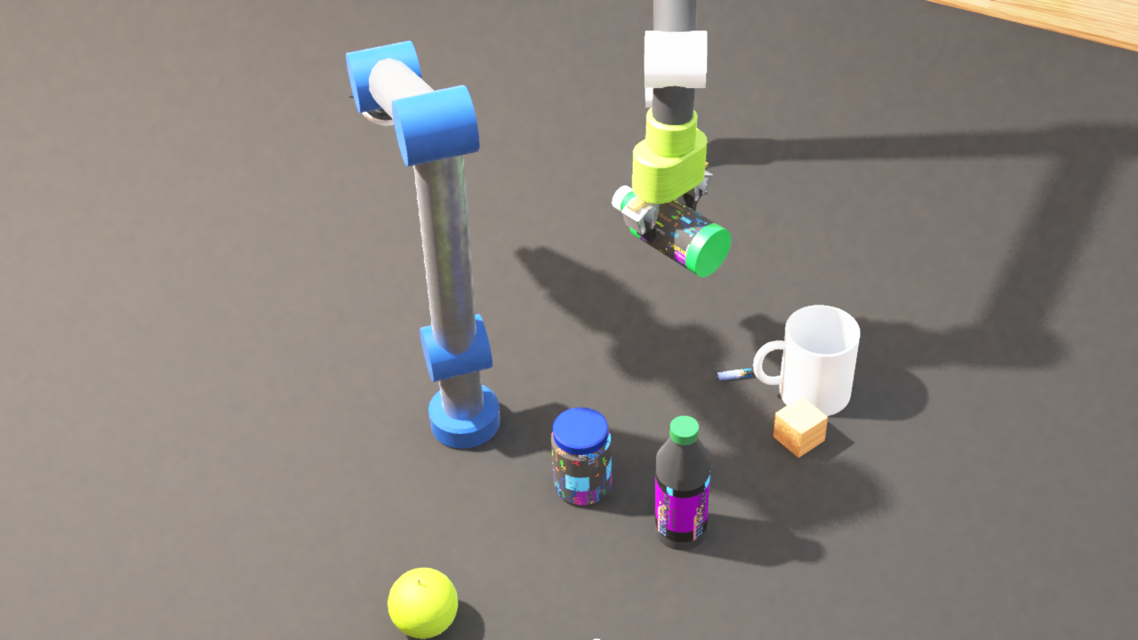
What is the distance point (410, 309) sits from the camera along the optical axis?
6.138ft

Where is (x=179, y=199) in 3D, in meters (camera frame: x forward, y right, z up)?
(2.062, -0.580, 0.179)

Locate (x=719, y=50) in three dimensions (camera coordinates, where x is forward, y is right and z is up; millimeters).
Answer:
(2299, 250, 448)

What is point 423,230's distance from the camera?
1.442 meters

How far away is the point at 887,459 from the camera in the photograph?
1653 mm

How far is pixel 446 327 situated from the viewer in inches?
61.17

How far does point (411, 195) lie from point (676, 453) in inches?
29.44

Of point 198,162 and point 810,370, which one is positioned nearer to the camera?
point 810,370

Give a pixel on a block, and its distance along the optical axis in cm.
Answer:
[800,427], 163.6 cm

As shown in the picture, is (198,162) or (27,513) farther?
(198,162)

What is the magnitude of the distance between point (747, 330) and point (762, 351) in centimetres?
14.6

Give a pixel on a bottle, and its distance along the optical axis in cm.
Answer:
[684,235], 159.5 cm

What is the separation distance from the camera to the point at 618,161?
2091 mm

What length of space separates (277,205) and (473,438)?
0.576 metres

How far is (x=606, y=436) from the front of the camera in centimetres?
156.5

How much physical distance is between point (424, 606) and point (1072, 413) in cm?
82.6

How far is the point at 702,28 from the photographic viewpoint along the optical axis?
7.710 feet

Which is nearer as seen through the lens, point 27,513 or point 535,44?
point 27,513

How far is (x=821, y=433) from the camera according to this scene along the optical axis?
1.661m
